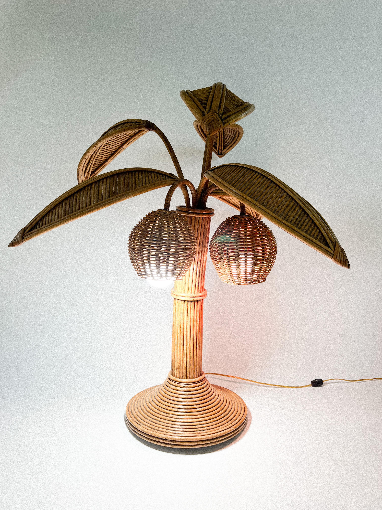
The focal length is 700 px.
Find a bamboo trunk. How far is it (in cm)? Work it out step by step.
Position in the image: (186, 377)
Endpoints: (182, 447), (198, 210)
Size in pixels = sqrt((198 - 182)^2 + (447 - 210)^2) = 238 px
True size: about 56.5 cm
Depth = focal length * true size / size in pixels = 700 * 56.5 / 238 = 166.2 cm
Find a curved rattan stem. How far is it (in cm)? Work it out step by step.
Position in the image: (173, 159)
Endpoints: (154, 124), (189, 202)
Size in pixels = sqrt((189 - 154)^2 + (202 - 124)^2) = 85 px
True size: about 20.0 cm
Depth = focal length * true size / size in pixels = 700 * 20.0 / 85 = 164.7 cm
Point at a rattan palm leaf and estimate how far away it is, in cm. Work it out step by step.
Position in the image: (94, 197)
Endpoints: (8, 245), (172, 174)
Size in pixels = sqrt((172 - 8)^2 + (245 - 174)^2) = 179 px
True size: about 37.3 cm
Depth = focal length * true size / size in pixels = 700 * 37.3 / 179 = 145.9 cm
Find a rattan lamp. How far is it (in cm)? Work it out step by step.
Position in the image: (187, 253)
Endpoints: (190, 92), (192, 447)
Size in pixels = sqrt((192 - 190)^2 + (447 - 92)^2) = 355 px
True size: about 79.5 cm
Depth = focal length * true size / size in pixels = 700 * 79.5 / 355 = 156.8 cm
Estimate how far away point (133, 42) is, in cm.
203.9
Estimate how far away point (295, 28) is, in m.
2.029
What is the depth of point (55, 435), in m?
1.656
